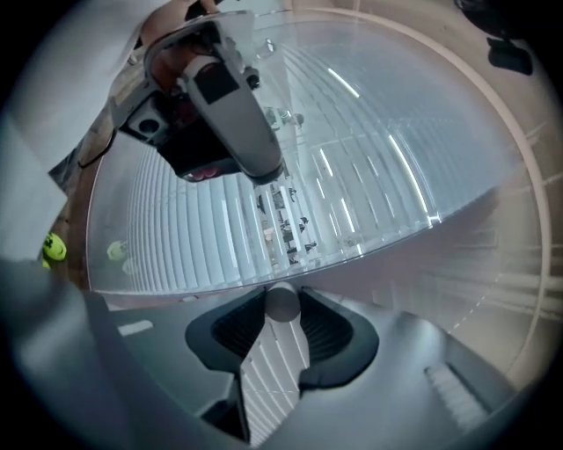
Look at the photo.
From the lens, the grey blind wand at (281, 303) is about 107 mm away.
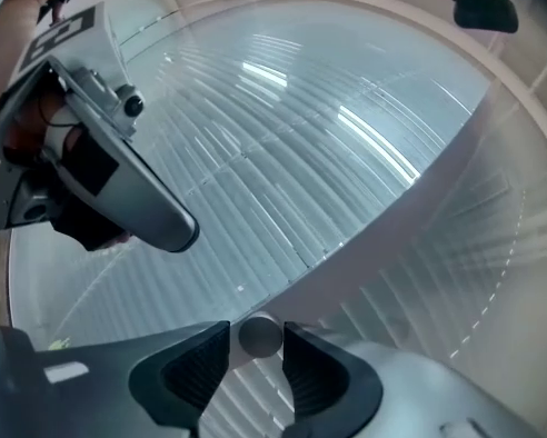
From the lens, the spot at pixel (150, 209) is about 75 mm away.
